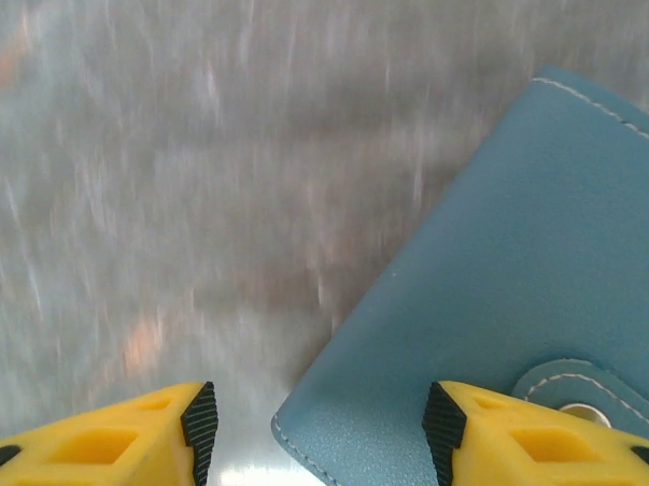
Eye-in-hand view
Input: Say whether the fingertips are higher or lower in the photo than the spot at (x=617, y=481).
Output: Higher
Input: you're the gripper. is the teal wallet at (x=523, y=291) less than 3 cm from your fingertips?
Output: No
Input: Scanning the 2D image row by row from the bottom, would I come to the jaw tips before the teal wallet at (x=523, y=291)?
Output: Yes
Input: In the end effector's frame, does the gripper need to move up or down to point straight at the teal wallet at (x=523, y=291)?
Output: Up
